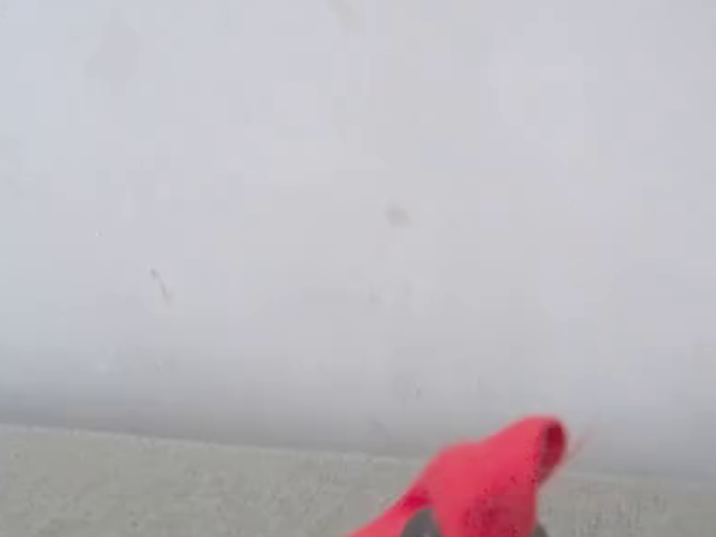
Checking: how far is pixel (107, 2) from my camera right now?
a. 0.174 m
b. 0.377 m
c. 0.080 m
b

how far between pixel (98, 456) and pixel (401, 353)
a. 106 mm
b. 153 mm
b

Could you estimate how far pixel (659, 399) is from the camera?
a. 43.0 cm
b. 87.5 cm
a

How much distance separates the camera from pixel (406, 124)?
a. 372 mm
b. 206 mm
a

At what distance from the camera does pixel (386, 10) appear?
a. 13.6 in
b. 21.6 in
a

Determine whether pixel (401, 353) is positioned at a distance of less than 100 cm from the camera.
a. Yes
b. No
a

